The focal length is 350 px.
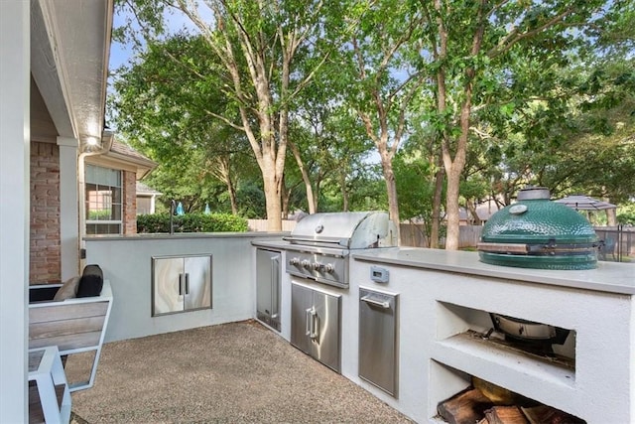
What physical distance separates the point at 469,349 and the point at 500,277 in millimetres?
580

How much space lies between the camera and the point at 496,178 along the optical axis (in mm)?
14133

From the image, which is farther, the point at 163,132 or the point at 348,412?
the point at 163,132

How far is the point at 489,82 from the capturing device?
5.04 metres

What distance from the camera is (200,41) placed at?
948 cm

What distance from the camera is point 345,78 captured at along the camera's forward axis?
776 centimetres

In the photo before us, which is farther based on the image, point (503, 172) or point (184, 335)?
point (503, 172)

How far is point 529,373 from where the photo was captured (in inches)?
74.0

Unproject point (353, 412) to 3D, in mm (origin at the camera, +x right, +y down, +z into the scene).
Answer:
(271, 1502, 2594)

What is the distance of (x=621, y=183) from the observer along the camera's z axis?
1195 cm

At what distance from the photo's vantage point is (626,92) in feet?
19.2

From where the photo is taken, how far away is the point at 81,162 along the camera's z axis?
17.9 ft

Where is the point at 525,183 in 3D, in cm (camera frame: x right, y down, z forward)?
(838, -116, 1396)

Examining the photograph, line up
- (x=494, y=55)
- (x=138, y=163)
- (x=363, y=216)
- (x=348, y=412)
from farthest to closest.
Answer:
(x=138, y=163), (x=494, y=55), (x=363, y=216), (x=348, y=412)

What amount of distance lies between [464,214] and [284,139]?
1590 cm

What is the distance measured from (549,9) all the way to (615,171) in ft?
28.6

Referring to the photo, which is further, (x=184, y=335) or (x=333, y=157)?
(x=333, y=157)

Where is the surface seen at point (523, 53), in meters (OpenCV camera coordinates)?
(4.06, -3.13, 6.83)

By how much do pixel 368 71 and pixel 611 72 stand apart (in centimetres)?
521

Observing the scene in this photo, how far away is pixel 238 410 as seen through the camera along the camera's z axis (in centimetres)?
262

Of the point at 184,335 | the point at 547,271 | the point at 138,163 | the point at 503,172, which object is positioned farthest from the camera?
the point at 503,172

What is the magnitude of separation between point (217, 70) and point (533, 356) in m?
9.65

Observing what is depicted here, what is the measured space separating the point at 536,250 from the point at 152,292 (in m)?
4.05
